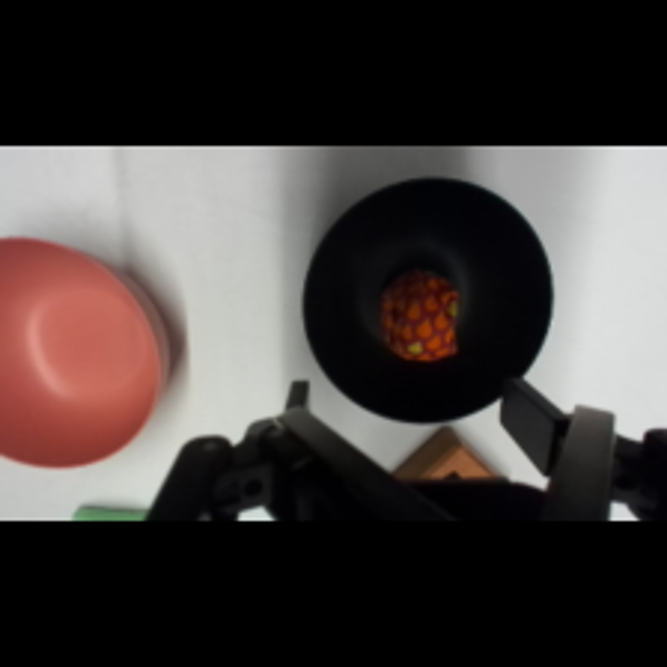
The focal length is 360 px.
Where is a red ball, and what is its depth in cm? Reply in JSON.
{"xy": [421, 314], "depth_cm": 28.1}
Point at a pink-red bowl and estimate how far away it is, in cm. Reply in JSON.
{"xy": [66, 364], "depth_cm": 32.3}
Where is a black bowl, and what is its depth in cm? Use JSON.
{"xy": [346, 260], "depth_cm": 29.6}
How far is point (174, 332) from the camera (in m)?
0.322
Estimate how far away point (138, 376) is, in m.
0.325
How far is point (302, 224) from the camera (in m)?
0.306
